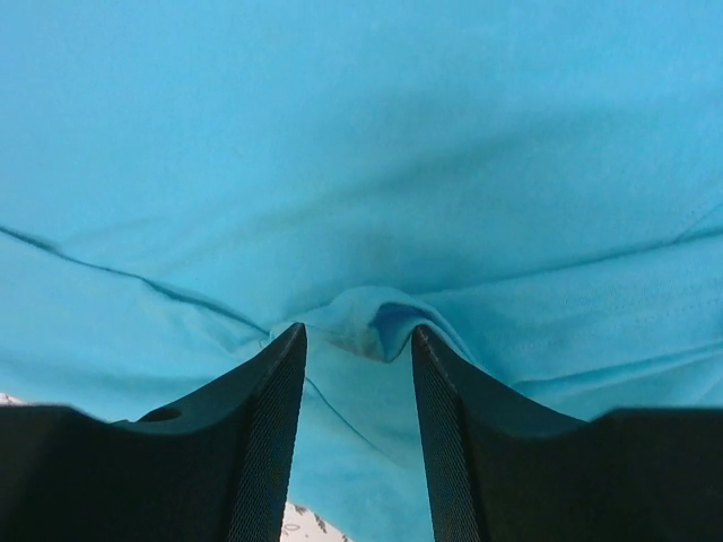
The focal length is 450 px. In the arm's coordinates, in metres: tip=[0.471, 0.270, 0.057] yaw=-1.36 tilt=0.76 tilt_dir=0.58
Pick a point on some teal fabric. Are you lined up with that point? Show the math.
Teal fabric: at (493, 172)
Going straight down, the gripper lands at: (384, 311)
Offset right in the picture ≈ 0.040 m
Offset up in the picture ≈ 0.054 m
Picture right, in the arm's axes = (cos(yaw), sin(yaw)) = (cos(-1.36), sin(-1.36)) = (0.209, -0.978)
Picture up, in the arm's axes = (-sin(yaw), cos(yaw)) = (0.978, 0.209)
Move = offset right × picture right + offset up × picture up = 0.040 × (0.209, -0.978) + 0.054 × (0.978, 0.209) = (0.061, -0.028) m
New position = tip + move = (0.471, 0.270) + (0.061, -0.028) = (0.532, 0.242) m
Distance to move = √(0.061² + (-0.028)²) = 0.067 m
Lined up (within 0.02 m)? 0.067 ≥ 0.02, so no
